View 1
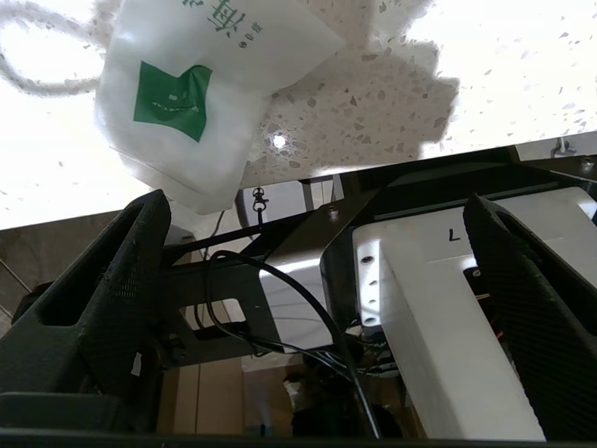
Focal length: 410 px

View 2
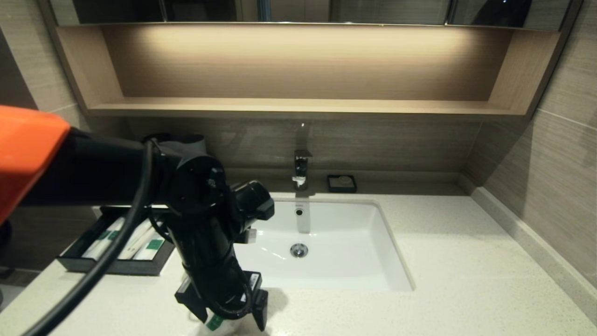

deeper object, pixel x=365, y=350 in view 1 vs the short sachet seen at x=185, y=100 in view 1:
Pixel x=365, y=350 in view 1
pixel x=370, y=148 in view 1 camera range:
183 mm
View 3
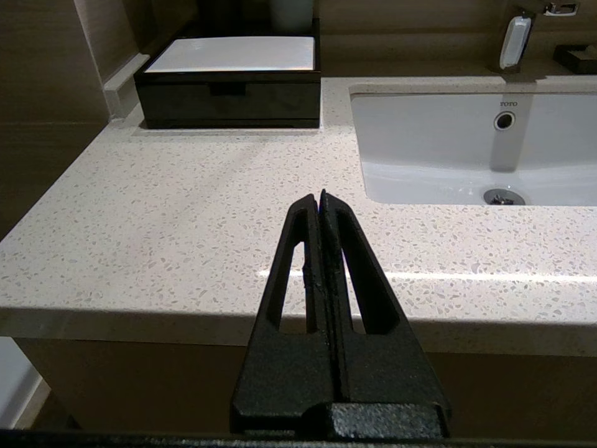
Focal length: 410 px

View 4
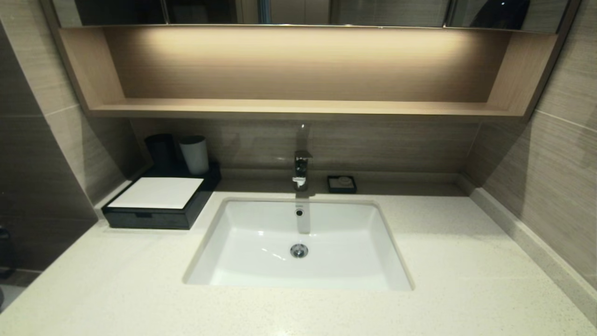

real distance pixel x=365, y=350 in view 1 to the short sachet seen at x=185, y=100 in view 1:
405 mm
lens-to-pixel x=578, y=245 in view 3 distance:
331 mm
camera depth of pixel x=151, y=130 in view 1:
153 mm
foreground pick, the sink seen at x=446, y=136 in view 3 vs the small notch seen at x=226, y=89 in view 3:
The small notch
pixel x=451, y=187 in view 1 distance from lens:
367 mm
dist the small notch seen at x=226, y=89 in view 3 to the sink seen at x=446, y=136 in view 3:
370 mm
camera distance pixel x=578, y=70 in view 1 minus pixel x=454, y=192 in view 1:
-193 mm
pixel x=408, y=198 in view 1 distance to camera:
365 mm
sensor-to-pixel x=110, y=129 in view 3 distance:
497 mm
